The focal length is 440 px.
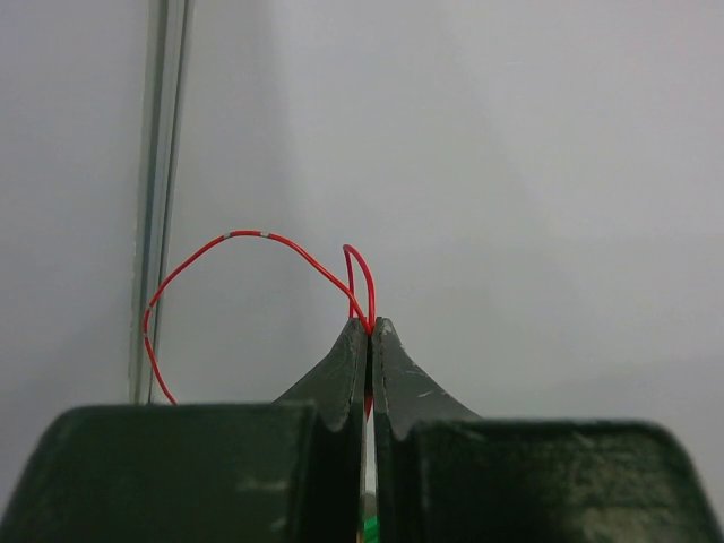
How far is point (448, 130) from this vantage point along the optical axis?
18.85 inches

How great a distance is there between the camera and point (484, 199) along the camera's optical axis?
20.05 inches

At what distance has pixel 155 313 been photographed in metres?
0.668

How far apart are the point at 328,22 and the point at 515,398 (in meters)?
0.551

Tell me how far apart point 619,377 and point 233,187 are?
0.574 m

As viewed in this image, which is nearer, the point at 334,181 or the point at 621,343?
the point at 334,181

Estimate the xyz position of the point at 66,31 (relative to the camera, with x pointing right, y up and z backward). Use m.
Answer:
(-0.237, 0.189, -0.343)

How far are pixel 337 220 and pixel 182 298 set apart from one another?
277 millimetres

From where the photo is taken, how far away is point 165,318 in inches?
26.60

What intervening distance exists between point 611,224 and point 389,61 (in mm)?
306

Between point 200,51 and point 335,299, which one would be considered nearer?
point 200,51

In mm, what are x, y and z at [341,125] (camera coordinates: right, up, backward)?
(-30, 164, -492)

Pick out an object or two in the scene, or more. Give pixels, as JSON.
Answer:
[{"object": "red cable", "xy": [246, 233]}]

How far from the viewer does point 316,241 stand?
0.569m

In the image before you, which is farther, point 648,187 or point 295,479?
point 648,187

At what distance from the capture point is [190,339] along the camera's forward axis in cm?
69.2

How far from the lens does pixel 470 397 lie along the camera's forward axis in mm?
663

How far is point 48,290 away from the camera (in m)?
0.427
